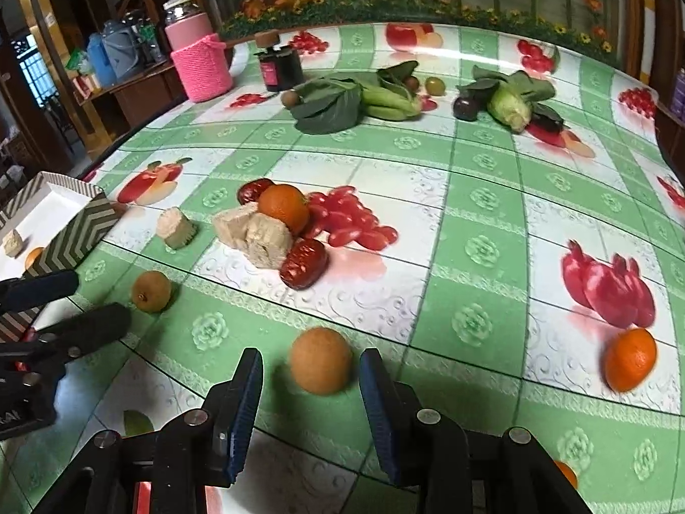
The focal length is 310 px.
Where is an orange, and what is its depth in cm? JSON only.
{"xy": [282, 201], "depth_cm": 17.1}
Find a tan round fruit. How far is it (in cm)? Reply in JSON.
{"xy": [321, 359], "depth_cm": 11.7}
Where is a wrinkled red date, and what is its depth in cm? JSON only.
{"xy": [304, 265], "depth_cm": 15.8}
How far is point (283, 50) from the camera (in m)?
0.346
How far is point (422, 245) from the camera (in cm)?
16.8
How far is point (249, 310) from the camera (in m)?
0.164
